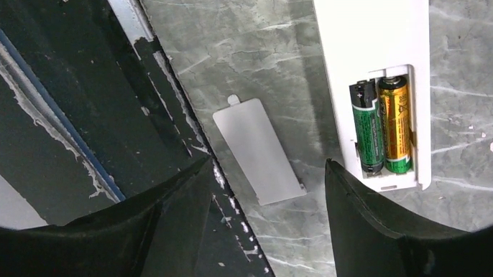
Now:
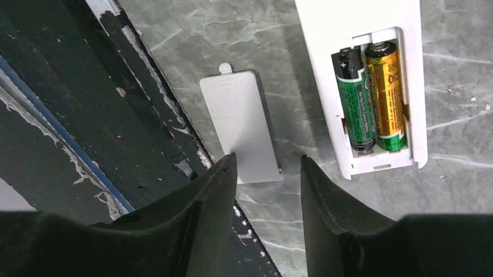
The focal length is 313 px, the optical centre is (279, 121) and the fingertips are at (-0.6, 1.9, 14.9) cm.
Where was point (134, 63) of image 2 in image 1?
[161, 85]
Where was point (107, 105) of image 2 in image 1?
[130, 123]
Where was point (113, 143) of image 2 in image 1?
[132, 158]
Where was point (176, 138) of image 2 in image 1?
[193, 156]
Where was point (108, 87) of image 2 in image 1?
[133, 106]
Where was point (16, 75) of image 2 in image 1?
[46, 92]
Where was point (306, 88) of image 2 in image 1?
[320, 113]
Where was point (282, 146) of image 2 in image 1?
[294, 166]
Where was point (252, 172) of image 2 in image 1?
[267, 190]
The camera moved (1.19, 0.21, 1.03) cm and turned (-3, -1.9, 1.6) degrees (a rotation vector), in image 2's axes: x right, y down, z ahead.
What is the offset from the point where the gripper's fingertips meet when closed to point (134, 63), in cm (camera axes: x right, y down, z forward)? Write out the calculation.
Same point in image 1: (161, 85)
Lens distortion: small
With the camera's turn undone = (161, 85) rotated by (3, 1.9, -1.6) degrees = (171, 72)
Disparity in x = 171 - 134 = 37 px
Pixels from centre = 171 - 279 = -108 px
Depth = (focal length * move right - pixels from centre * move ahead) / disparity = (313 * 1.19 - (-108) * 1.03) / 37 = (372.47 - (-111.24)) / 37 = 483.71 / 37 = 13.1 cm
Right of the camera = (x - centre x) * depth / focal length = (134 - 279) * 13.1 / 313 = -6.1 cm
Down from the camera = (y - centre y) * depth / focal length = (63 - 121) * 13.1 / 313 = -2.4 cm
From the fingertips = (right, down, depth) - fingertips = (-6.1, -2.4, 13.1) - (-0.6, 1.9, 14.9) = (-5.5, -4.3, -1.8) cm
Between the fingers? no
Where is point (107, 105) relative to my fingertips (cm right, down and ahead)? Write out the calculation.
Same point in image 1: (130, 123)
Lens distortion: small
With the camera's turn undone = (130, 123) rotated by (3, 1.9, -1.6) degrees = (142, 111)
Disparity in x = 142 - 107 = 35 px
Pixels from centre = 142 - 279 = -137 px
Depth = (focal length * move right - pixels from centre * move ahead) / disparity = (313 * 1.19 - (-137) * 1.03) / 35 = (372.47 - (-141.11)) / 35 = 513.58 / 35 = 14.7 cm
Right of the camera = (x - centre x) * depth / focal length = (107 - 279) * 14.7 / 313 = -8.1 cm
Down from the camera = (y - centre y) * depth / focal length = (105 - 121) * 14.7 / 313 = -0.8 cm
From the fingertips = (right, down, depth) - fingertips = (-8.1, -0.8, 14.7) - (-0.6, 1.9, 14.9) = (-7.5, -2.7, -0.2) cm
Between the fingers? no
